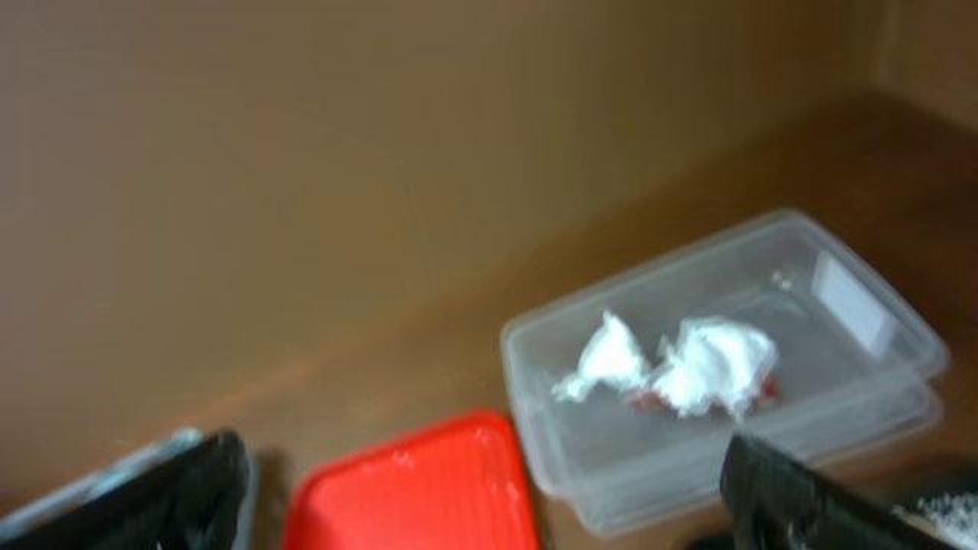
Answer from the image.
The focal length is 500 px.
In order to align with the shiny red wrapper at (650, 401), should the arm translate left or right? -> right
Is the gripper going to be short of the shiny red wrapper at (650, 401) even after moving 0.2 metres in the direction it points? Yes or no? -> yes
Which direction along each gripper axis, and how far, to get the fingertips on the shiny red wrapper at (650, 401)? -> right by 0.162 metres; down by 0.248 metres; forward by 0.323 metres
